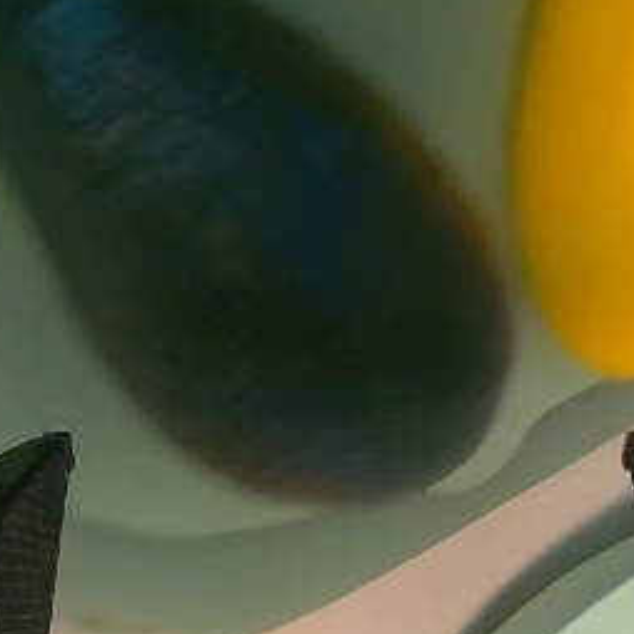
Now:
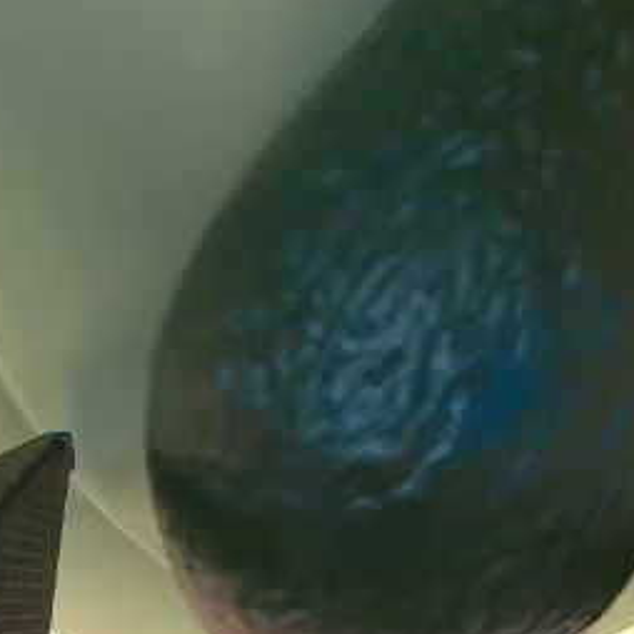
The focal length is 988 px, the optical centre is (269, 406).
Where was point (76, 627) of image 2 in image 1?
out of view
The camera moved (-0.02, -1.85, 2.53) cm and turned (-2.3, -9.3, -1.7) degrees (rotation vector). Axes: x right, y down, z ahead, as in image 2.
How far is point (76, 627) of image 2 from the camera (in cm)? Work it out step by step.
Same point in image 1: out of view, so can't triangulate
Estimated depth: about 16.3 cm
